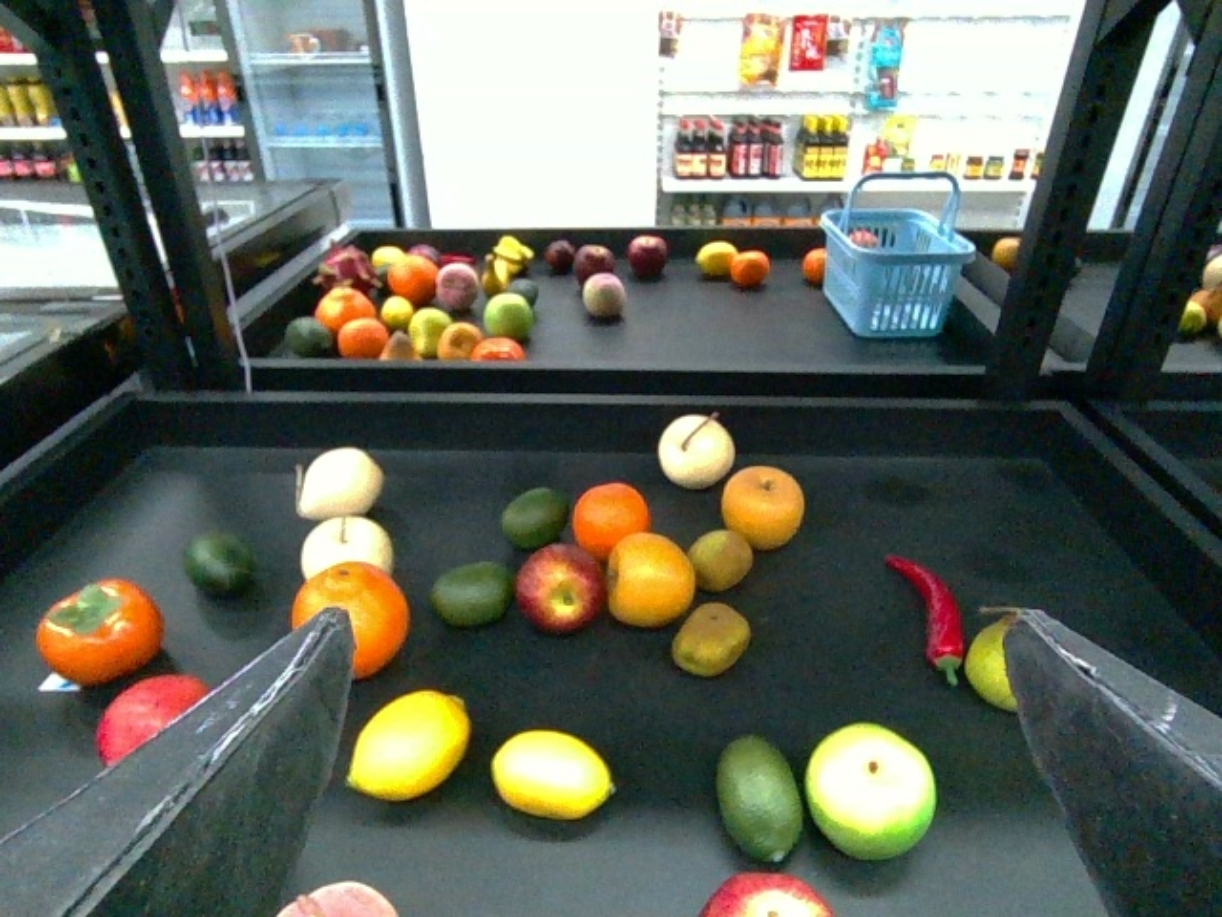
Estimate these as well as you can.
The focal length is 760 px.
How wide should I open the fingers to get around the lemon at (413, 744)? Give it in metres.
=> 0.072
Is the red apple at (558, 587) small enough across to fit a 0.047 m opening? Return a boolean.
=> false
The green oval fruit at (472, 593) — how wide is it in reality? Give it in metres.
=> 0.075
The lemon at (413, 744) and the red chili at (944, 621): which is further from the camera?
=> red chili
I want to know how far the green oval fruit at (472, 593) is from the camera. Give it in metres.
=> 0.690
